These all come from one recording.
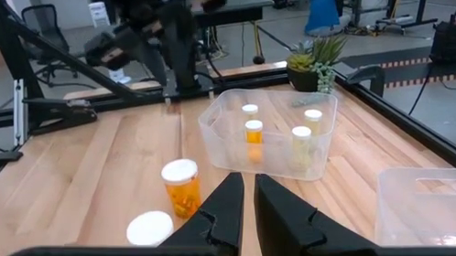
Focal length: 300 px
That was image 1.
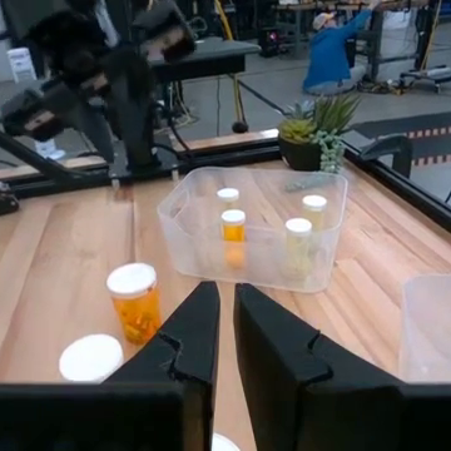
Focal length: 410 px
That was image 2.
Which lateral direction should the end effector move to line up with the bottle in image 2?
right
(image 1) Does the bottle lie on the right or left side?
right
